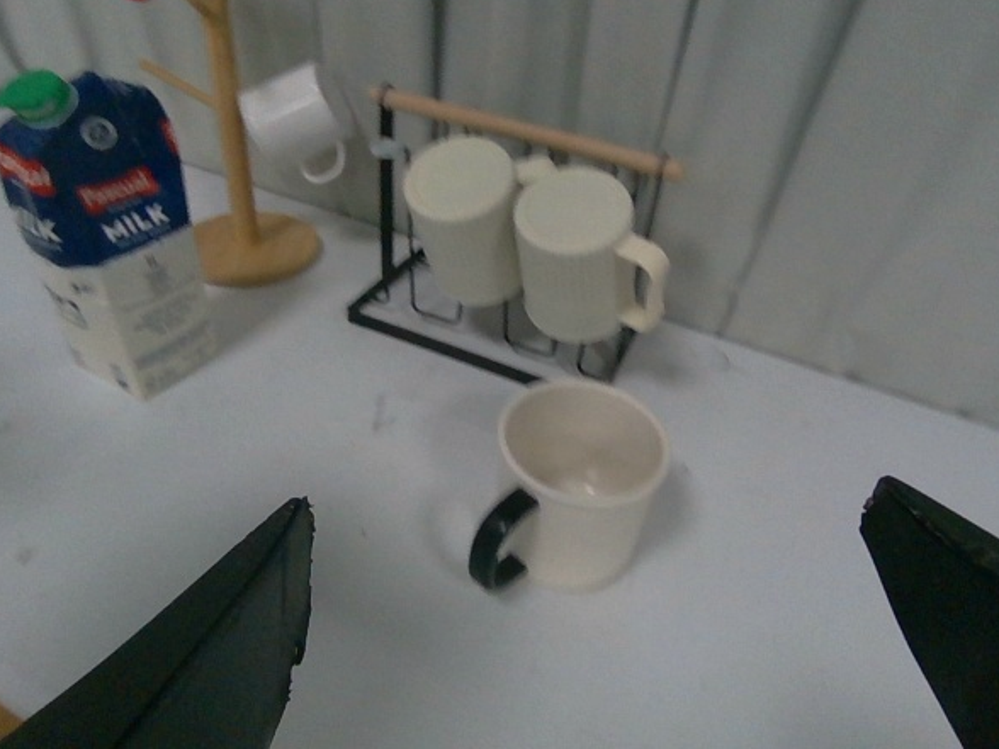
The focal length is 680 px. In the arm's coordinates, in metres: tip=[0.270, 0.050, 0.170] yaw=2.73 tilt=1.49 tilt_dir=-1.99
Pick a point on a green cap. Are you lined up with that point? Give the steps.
Green cap: at (39, 95)
Where the gripper would land, going straight down: below the picture
Offset right in the picture ≈ -0.254 m
Offset up in the picture ≈ 0.296 m
Picture right, in the arm's axes = (cos(yaw), sin(yaw)) = (cos(2.73), sin(2.73)) = (-0.916, 0.400)
Picture up, in the arm's axes = (-sin(yaw), cos(yaw)) = (-0.400, -0.916)
Move = offset right × picture right + offset up × picture up = -0.254 × (-0.916, 0.400) + 0.296 × (-0.400, -0.916) = (0.114, -0.373) m
New position = tip + move = (0.270, 0.050) + (0.114, -0.373) = (0.384, -0.323) m
Length of the move = √(0.114² + (-0.373)²) = 0.390 m
Lined up (within 0.02 m)? 0.390 ≥ 0.02, so no
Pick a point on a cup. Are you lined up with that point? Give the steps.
Cup: at (583, 450)
Where the gripper would land, going straight down: below the picture
Offset right in the picture ≈ 0.062 m
Offset up in the picture ≈ 0.246 m
Picture right, in the arm's axes = (cos(yaw), sin(yaw)) = (cos(2.73), sin(2.73)) = (-0.916, 0.400)
Picture up, in the arm's axes = (-sin(yaw), cos(yaw)) = (-0.400, -0.916)
Move = offset right × picture right + offset up × picture up = 0.062 × (-0.916, 0.400) + 0.246 × (-0.400, -0.916) = (-0.155, -0.201) m
New position = tip + move = (0.270, 0.050) + (-0.155, -0.201) = (0.115, -0.151) m
Length of the move = √((-0.155)² + (-0.201)²) = 0.254 m
Lined up (within 0.02 m)? 0.254 ≥ 0.02, so no
